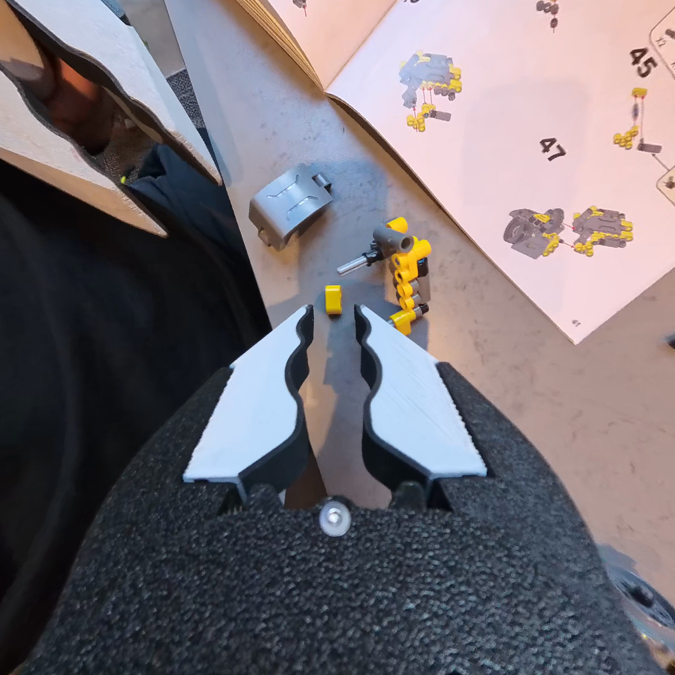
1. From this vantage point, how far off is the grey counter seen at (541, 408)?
15 centimeters
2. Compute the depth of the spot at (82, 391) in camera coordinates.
14 centimeters
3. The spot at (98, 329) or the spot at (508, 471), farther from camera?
the spot at (98, 329)
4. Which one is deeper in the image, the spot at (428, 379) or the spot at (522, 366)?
the spot at (522, 366)
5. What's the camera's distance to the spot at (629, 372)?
15 centimeters
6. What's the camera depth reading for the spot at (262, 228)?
15 centimeters
